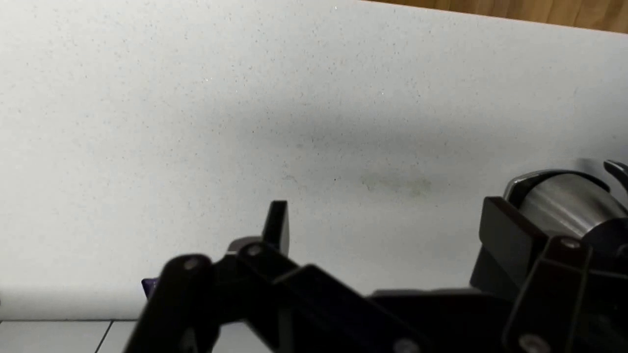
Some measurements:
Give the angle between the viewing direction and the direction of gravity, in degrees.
approx. 25°
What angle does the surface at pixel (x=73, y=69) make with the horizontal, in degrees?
approx. 0°
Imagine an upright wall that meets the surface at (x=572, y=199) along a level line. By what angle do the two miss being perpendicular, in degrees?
approx. 76°
